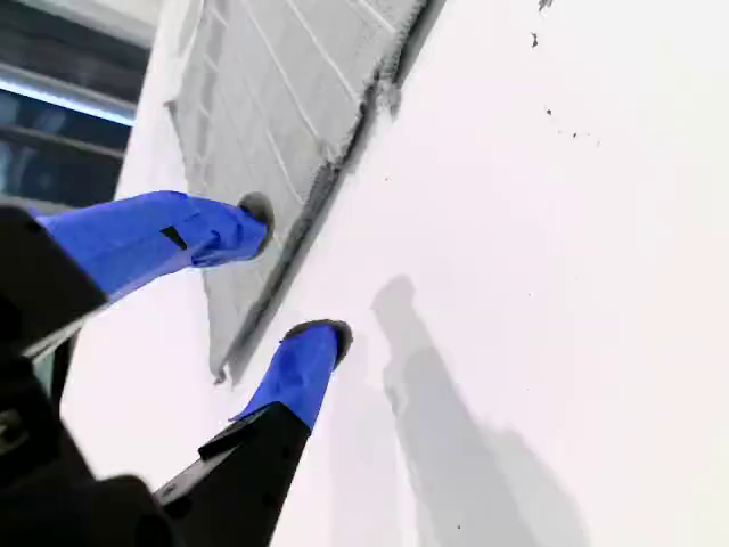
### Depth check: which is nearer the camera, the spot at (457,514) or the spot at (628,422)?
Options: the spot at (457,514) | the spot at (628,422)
the spot at (628,422)

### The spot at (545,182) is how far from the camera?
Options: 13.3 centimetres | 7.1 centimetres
13.3 centimetres

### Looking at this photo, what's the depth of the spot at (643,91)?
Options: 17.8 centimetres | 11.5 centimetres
11.5 centimetres

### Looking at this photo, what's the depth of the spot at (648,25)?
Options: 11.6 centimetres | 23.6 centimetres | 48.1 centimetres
11.6 centimetres

